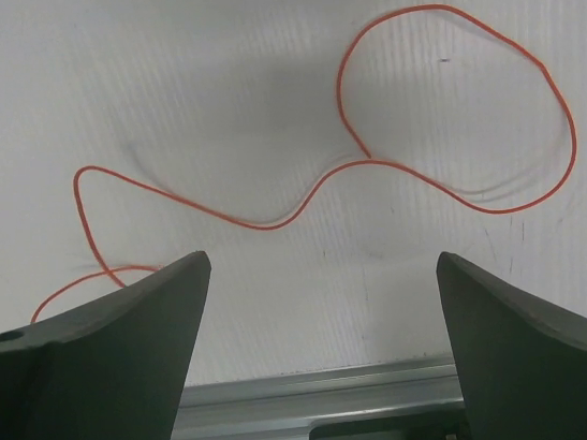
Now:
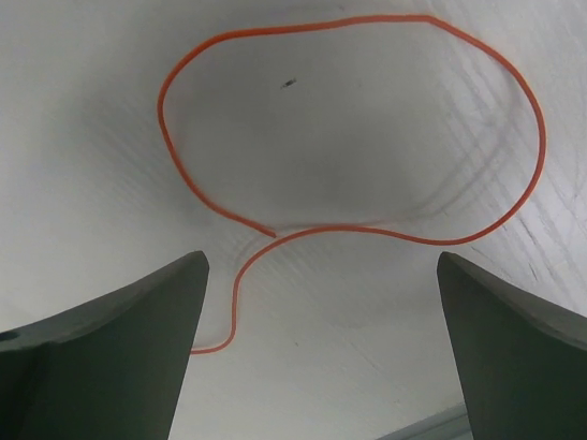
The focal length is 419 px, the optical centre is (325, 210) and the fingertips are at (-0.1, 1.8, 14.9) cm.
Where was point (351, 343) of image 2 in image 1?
[365, 269]
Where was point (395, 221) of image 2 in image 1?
[452, 184]
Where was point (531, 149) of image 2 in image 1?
[559, 171]
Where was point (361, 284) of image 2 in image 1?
[401, 221]
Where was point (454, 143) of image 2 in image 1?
[517, 146]
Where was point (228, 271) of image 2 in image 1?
[320, 167]
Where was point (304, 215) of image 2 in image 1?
[398, 151]
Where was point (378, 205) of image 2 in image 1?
[447, 169]
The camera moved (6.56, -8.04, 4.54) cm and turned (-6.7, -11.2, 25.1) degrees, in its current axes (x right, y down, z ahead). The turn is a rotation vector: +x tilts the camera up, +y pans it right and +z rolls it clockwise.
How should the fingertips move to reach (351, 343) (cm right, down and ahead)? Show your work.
Same point in image 1: (365, 269)
Lens distortion: small
Corrected for the turn = (365, 269) rotated by (6.7, 11.2, -25.1) degrees = (459, 181)
Shift in y = 181 - 343 = -162 px
Pixels from centre = 181 - 210 = -29 px
Depth = (focal length * move down - pixels from centre * move ahead) / shift = (419 * (-8.04) - (-29) * 4.54) / (-162) = (-3368.76 - (-131.66)) / (-162) = -3237.1 / (-162) = 20.0 cm
Right of the camera = (x - centre x) * depth / focal length = (351 - 325) * 20.0 / 419 = 1.2 cm
Down from the camera = (y - centre y) * depth / focal length = (343 - 210) * 20.0 / 419 = 6.3 cm
Offset = (right, down, depth) - fingertips = (1.2, 6.3, 20.0) - (-0.1, 1.8, 14.9) = (1.3, 4.5, 5.1) cm
Between the fingers? no
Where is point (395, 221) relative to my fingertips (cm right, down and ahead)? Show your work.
Same point in image 1: (452, 184)
Lens distortion: small
Corrected for the turn = (452, 184) rotated by (6.7, 11.2, -25.1) degrees = (512, 55)
Shift in y = 55 - 221 = -166 px
Pixels from centre = 55 - 210 = -155 px
Depth = (focal length * move down - pixels from centre * move ahead) / shift = (419 * (-8.04) - (-155) * 4.54) / (-166) = (-3368.76 - (-703.7)) / (-166) = -2665.06 / (-166) = 16.1 cm
Right of the camera = (x - centre x) * depth / focal length = (395 - 325) * 16.1 / 419 = 2.7 cm
Down from the camera = (y - centre y) * depth / focal length = (221 - 210) * 16.1 / 419 = 0.4 cm
Offset = (right, down, depth) - fingertips = (2.7, 0.4, 16.1) - (-0.1, 1.8, 14.9) = (2.8, -1.4, 1.2) cm
Between the fingers? no
